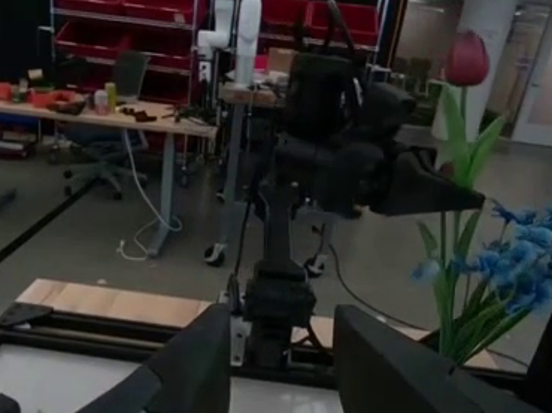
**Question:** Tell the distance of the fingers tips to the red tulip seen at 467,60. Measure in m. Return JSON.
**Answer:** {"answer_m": 0.382}

